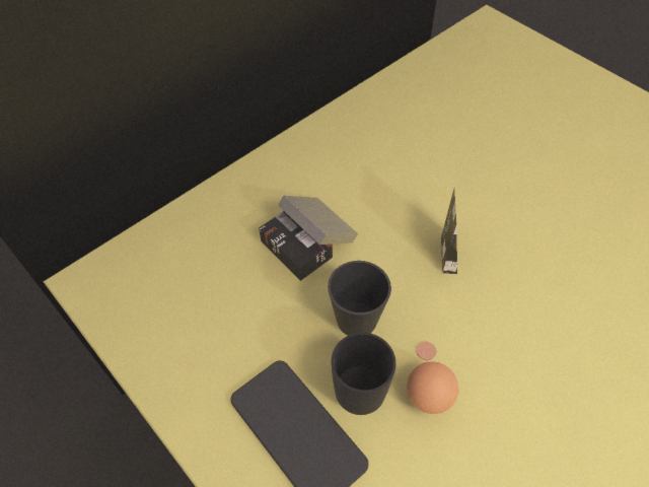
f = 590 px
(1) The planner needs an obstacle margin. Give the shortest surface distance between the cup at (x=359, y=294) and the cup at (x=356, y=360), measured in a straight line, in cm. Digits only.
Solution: 2.2
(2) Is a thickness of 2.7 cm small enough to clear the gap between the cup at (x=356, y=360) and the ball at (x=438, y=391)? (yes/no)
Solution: no
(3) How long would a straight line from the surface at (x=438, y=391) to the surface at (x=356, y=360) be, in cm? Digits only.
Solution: 10.4
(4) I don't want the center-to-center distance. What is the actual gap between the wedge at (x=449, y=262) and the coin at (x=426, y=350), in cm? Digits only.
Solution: 10.3
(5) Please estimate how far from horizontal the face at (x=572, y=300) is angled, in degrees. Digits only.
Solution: 0
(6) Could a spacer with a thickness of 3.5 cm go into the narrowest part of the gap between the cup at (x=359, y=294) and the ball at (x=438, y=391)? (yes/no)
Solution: yes
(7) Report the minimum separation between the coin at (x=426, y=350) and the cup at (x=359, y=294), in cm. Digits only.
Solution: 5.5
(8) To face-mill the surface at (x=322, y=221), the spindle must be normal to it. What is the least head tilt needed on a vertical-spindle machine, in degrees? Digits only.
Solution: 41
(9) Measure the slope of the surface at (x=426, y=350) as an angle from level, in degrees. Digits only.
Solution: 0
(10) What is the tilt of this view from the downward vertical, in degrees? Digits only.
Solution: 35
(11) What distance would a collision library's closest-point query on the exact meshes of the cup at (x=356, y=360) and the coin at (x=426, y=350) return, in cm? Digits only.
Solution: 5.3
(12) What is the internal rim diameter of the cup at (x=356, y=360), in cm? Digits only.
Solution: 6.2
